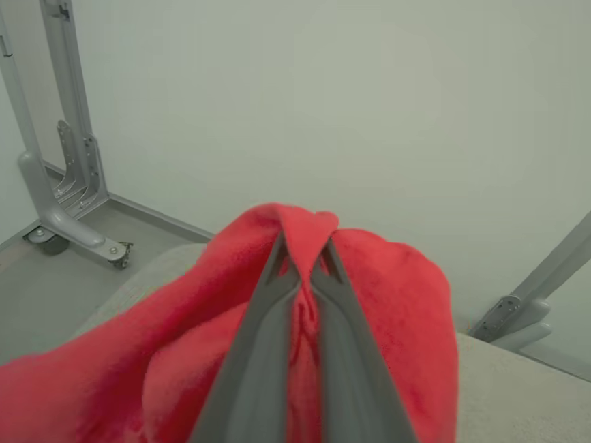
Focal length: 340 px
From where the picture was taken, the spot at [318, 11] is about 480 mm away.
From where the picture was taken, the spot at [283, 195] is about 692 mm away.
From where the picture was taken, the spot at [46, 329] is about 644 mm away.
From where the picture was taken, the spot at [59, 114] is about 783 mm away.
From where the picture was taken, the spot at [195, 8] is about 536 mm away.
